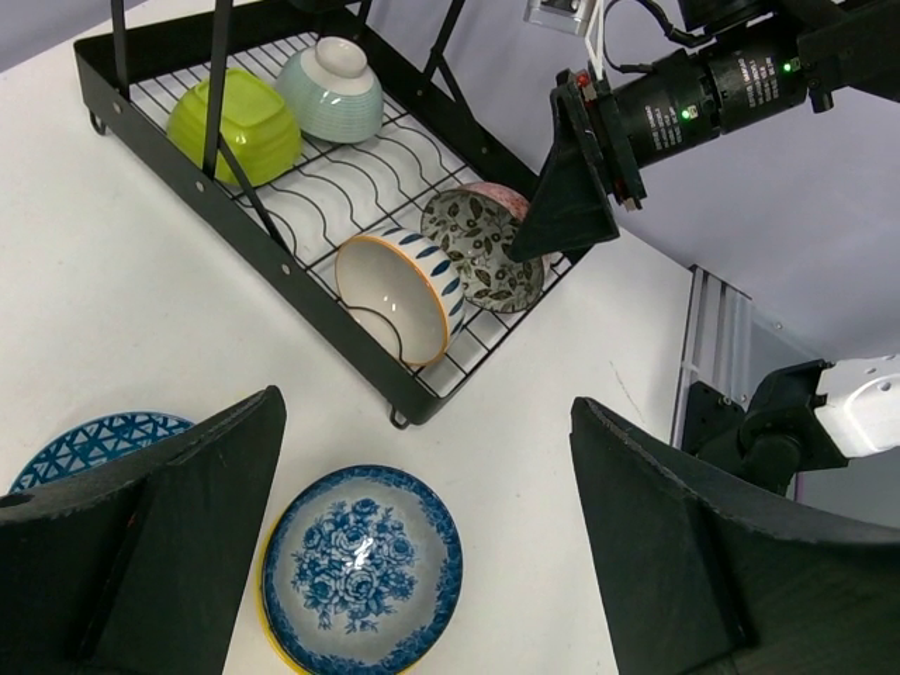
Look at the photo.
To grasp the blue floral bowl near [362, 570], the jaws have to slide left.
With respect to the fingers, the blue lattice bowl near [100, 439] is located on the left.
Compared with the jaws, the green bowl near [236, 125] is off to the left.
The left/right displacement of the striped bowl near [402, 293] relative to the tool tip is 0.033 metres left.
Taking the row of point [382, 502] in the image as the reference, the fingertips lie above it.
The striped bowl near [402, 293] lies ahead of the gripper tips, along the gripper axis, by 0.225 metres.
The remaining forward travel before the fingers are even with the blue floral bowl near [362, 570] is 0.032 metres.
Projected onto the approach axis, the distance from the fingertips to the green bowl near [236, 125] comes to 0.335 metres.
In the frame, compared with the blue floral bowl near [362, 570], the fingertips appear higher.
